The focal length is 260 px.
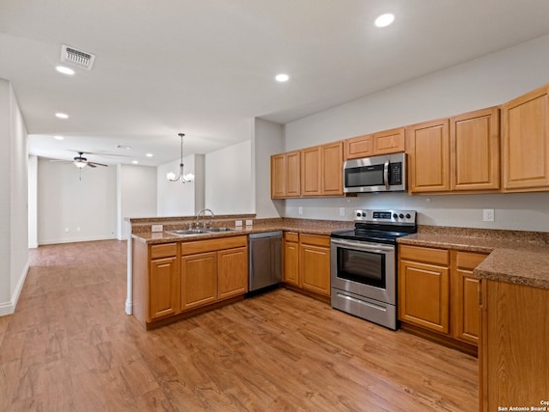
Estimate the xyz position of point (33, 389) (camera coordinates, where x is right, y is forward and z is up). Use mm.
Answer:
(-1653, 1753, -1257)

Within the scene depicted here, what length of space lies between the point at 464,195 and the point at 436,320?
4.22 ft

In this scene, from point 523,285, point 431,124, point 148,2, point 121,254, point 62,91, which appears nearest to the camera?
point 523,285

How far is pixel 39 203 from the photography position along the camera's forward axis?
24.5 feet

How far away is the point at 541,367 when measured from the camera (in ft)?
3.72

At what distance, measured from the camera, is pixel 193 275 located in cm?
288

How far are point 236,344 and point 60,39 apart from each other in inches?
122

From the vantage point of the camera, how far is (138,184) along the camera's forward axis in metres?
9.10

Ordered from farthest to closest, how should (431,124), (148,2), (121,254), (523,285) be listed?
(121,254) → (431,124) → (148,2) → (523,285)

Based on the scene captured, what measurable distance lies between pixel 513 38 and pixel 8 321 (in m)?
5.69

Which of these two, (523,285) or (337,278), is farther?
(337,278)

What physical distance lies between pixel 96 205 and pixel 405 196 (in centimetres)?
921

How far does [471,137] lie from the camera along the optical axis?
2.38 meters

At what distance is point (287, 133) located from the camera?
464 cm

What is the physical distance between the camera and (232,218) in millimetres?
3951

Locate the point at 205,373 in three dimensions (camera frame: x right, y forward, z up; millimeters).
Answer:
(-520, 1928, -1258)

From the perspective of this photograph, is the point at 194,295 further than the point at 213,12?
Yes

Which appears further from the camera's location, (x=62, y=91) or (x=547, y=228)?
(x=62, y=91)

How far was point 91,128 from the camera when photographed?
4.82 meters

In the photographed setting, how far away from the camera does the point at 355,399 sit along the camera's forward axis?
1.67 metres

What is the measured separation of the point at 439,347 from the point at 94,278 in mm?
4967

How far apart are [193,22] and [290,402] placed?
2.83 m

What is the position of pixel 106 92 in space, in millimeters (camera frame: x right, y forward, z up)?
(-2141, 3271, 1452)
